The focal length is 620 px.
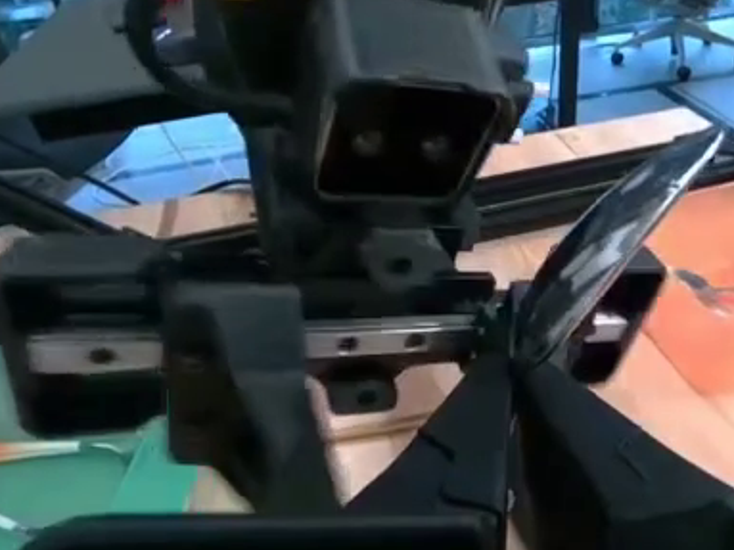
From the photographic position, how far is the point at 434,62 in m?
0.152

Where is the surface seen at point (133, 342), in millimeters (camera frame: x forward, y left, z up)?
(161, 56, -16)

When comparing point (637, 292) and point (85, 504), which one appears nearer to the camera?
point (637, 292)

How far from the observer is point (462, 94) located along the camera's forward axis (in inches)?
5.91

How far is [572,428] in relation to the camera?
0.238ft

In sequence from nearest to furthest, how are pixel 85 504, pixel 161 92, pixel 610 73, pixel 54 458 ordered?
pixel 85 504, pixel 54 458, pixel 161 92, pixel 610 73

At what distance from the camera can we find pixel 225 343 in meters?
0.144

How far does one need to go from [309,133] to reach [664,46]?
3645 millimetres

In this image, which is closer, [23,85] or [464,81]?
[464,81]

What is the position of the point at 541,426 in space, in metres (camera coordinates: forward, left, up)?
(0.078, -0.023, -0.020)

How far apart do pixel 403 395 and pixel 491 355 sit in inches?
11.49

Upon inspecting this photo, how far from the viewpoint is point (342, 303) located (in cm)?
18.0

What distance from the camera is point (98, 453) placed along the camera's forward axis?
0.390 m

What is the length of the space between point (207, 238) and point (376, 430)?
25.3 cm

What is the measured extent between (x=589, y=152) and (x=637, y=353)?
28.2 cm

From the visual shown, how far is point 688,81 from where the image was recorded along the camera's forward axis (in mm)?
2855

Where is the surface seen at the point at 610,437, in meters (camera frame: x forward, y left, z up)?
(0.069, -0.028, -0.019)

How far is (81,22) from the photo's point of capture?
3.412 ft

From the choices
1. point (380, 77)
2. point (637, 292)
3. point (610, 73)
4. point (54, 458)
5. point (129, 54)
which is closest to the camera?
point (380, 77)

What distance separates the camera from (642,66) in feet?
10.109

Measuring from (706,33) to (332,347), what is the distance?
11.565 ft

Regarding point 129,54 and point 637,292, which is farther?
point 129,54

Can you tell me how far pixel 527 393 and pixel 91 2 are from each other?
1.273 m
